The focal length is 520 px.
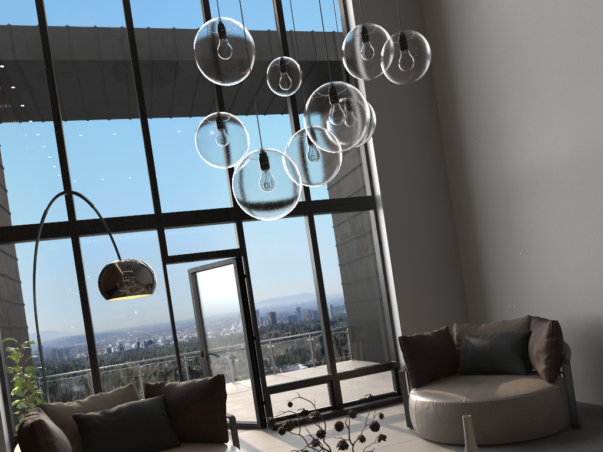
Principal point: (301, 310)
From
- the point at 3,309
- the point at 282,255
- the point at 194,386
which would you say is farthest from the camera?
the point at 282,255

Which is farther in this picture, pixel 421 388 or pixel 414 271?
pixel 414 271

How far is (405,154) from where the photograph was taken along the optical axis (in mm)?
6253

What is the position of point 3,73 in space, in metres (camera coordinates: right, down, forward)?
(-3.02, -2.40, 5.22)

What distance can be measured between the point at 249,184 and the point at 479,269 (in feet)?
16.4

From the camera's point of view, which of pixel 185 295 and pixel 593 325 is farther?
pixel 185 295

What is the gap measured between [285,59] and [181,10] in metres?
4.32

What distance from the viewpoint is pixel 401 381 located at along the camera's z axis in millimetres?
4897

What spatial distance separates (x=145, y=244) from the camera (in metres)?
5.57

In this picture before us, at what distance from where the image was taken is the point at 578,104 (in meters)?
4.49

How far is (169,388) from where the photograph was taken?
3997mm

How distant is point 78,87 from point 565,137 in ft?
16.0

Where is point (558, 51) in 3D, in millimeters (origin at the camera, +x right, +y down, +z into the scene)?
(2300, -2313, 4611)

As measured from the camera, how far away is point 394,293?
243 inches

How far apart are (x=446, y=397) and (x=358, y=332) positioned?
214 centimetres

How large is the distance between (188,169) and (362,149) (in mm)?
2131

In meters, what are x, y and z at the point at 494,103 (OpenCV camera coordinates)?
(2.05, -2.19, 5.47)

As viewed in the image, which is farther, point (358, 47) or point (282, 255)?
point (282, 255)

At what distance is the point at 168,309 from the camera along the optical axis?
5612 mm

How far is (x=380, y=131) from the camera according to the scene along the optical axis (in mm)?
6167

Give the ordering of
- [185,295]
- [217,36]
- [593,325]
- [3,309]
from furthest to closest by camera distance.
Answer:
[185,295] → [3,309] → [593,325] → [217,36]

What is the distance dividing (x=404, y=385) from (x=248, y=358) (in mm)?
1855

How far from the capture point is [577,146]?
4567 millimetres
